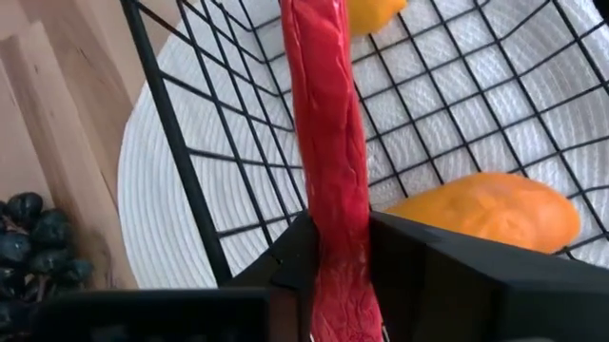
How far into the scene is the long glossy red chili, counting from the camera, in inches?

3.4 inches

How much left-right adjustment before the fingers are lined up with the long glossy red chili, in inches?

0.2 inches to the left

